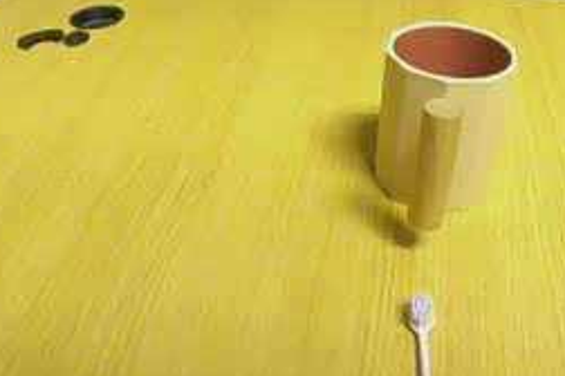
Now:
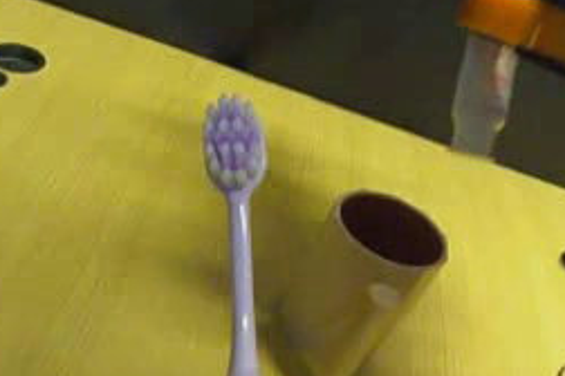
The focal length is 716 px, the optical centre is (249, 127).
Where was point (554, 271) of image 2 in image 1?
out of view
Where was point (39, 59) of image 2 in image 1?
[118, 13]
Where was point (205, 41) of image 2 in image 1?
out of view
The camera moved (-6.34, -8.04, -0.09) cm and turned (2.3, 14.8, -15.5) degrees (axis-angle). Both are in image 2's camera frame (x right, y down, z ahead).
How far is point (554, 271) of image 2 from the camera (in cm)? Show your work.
Same point in image 1: out of view, so can't triangulate
Depth by eye ≈ 61.2 cm
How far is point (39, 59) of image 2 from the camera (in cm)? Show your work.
Same point in image 1: (118, 13)
Lens distortion: too large to triangulate
Depth by eye ≈ 62.8 cm
